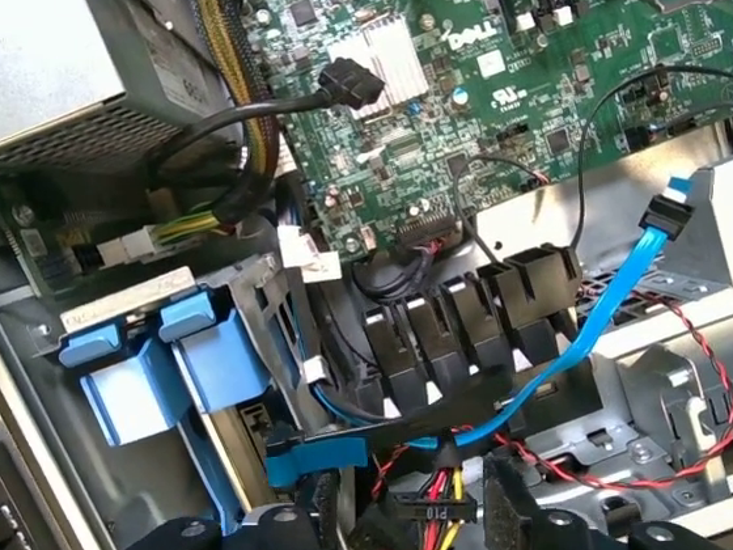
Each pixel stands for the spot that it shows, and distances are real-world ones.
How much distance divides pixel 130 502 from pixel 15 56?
150mm

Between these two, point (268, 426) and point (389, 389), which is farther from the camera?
point (389, 389)

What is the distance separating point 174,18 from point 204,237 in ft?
0.34

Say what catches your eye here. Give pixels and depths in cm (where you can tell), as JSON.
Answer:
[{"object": "power supply", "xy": [54, 59], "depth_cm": 14.1}, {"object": "disk", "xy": [216, 346], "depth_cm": 16.4}, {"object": "blue cable", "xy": [605, 309]}, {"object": "green motherboard", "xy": [499, 98], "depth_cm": 28.9}]

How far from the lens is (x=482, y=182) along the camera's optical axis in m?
0.30

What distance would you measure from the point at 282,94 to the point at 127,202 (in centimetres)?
10.2

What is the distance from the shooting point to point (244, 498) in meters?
0.18

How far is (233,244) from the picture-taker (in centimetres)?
27.6

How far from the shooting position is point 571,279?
22.8 centimetres

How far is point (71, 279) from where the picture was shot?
18.2cm

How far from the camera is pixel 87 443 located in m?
0.17

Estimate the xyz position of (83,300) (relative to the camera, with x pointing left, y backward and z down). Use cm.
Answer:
(10.7, -19.3, 1.0)

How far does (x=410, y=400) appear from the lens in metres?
0.23

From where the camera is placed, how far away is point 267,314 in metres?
0.20

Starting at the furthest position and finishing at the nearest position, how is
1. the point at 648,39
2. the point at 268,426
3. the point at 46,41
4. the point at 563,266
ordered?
the point at 648,39, the point at 563,266, the point at 268,426, the point at 46,41

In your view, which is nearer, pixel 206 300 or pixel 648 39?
pixel 206 300

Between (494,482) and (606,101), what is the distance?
251mm

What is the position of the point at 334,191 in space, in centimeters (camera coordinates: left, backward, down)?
(1.8, -28.4, -4.6)
